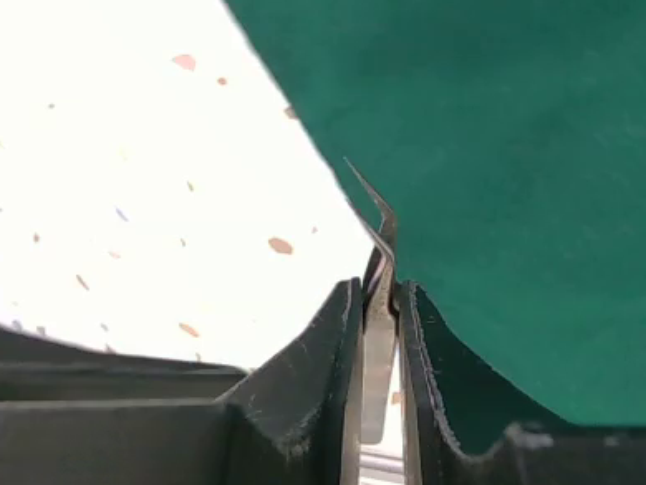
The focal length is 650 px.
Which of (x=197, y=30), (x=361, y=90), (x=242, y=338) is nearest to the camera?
(x=361, y=90)

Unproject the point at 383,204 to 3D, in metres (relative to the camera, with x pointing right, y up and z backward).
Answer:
(0.029, 0.018, -0.312)

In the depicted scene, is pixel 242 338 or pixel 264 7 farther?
pixel 242 338

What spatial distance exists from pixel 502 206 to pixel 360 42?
0.318 feet

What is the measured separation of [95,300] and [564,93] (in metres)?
0.40

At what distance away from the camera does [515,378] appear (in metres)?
0.35

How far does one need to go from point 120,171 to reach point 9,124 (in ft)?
0.30

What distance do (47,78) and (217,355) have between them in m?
0.22

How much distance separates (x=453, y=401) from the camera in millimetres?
80

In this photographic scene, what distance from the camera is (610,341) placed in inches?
11.96

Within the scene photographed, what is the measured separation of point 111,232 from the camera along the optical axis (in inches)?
18.09

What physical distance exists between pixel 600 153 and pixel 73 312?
1.448 ft

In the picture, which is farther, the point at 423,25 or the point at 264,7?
the point at 264,7

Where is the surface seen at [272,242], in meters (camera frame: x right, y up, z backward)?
(-0.029, 0.000, -0.386)

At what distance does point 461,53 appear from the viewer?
0.26m

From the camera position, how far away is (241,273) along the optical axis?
0.42 metres

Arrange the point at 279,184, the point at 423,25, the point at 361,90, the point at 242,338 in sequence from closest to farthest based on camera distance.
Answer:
1. the point at 423,25
2. the point at 361,90
3. the point at 279,184
4. the point at 242,338

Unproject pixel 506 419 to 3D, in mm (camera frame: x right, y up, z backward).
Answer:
(21, -20, -73)

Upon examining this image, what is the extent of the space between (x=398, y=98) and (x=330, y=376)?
8.38 inches

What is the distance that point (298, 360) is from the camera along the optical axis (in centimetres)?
9.9

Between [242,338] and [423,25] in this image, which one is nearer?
[423,25]

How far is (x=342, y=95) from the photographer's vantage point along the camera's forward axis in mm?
300

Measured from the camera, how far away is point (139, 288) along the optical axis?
0.48 metres
